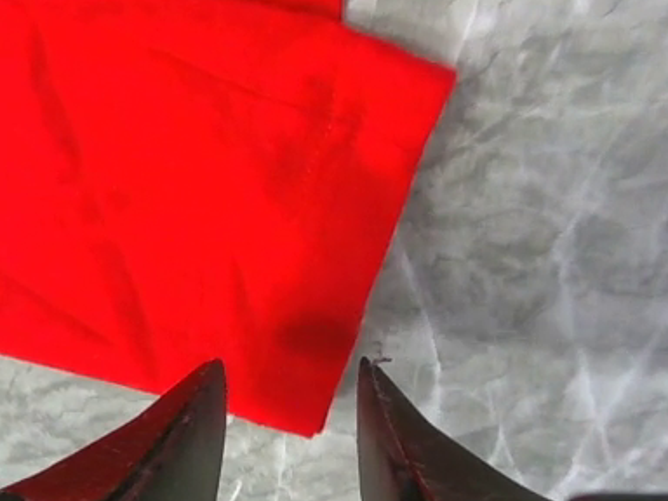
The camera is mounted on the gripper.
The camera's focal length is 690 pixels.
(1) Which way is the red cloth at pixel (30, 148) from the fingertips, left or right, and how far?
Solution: left: 60 mm
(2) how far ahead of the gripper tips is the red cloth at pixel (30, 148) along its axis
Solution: about 44 mm
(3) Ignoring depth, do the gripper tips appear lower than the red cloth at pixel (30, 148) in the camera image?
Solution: yes
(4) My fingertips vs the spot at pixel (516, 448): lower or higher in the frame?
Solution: higher
